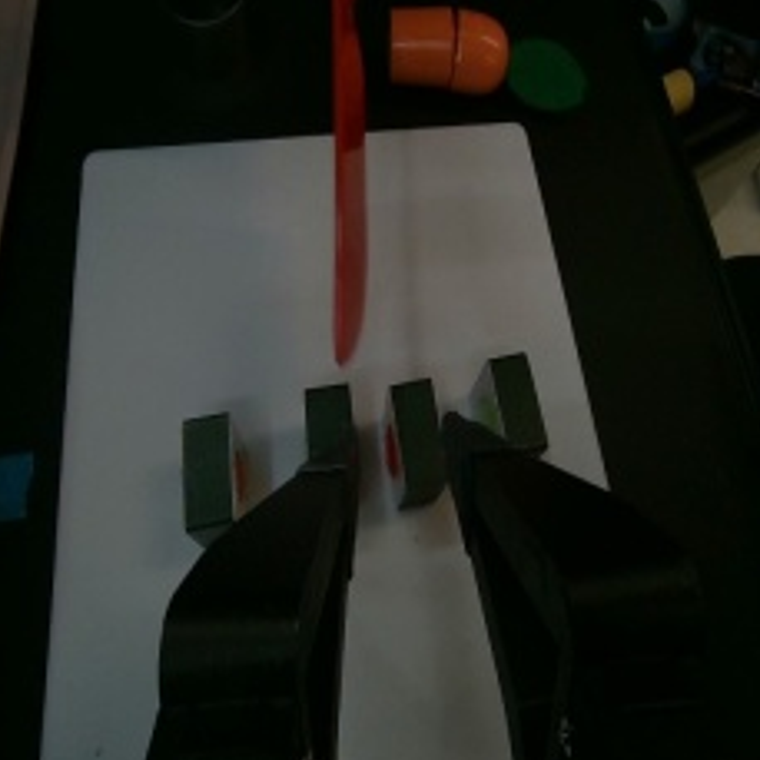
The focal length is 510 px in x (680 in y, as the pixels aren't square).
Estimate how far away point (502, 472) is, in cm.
10.3
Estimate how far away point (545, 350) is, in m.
0.270
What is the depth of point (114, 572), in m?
0.223
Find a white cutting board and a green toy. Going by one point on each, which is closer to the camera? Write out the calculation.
White cutting board: pixel (167, 300), depth ~ 26.0 cm
Green toy: pixel (555, 74), depth ~ 32.0 cm
Depths: 26.0 < 32.0
Closer to the camera: white cutting board
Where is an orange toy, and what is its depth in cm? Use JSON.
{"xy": [449, 44], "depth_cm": 29.1}
